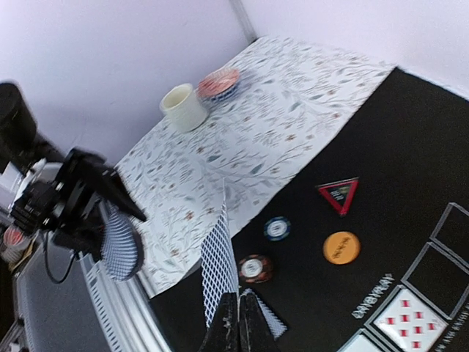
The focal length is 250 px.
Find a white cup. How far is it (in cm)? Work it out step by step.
Pixel: (181, 105)
Opposite edges: (169, 118), (198, 98)
Size in the image = √((198 − 169)² + (118 − 98)²) = 35 px
Real size ≈ 8.6 cm
Depth = focal length × real size ÷ size in the image = 250 × 8.6 ÷ 35 = 61.4 cm
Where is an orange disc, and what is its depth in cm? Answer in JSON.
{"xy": [341, 248], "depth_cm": 32.6}
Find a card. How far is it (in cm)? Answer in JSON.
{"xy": [407, 320], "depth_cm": 23.2}
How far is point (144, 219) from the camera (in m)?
0.241
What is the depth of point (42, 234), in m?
0.668
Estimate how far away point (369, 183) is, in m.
0.361
